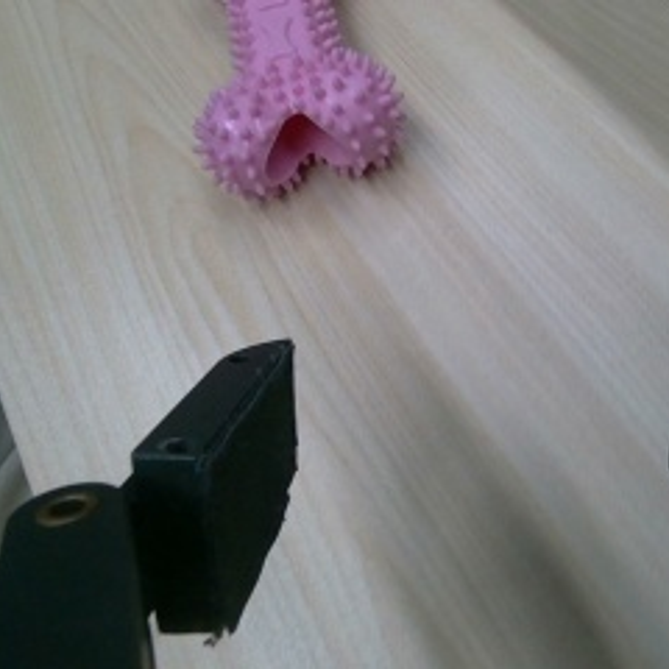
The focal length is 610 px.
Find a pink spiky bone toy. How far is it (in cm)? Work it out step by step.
Location: (305, 107)
Edges: (210, 98), (400, 98)
Size in pixels = 400 − 210 = 190 px
Actual size ≈ 5.2 cm
Depth = focal length × actual size ÷ size in pixels = 610 × 5.2 ÷ 190 = 16.7 cm
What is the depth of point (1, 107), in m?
0.21
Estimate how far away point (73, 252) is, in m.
0.19
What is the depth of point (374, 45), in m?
0.20
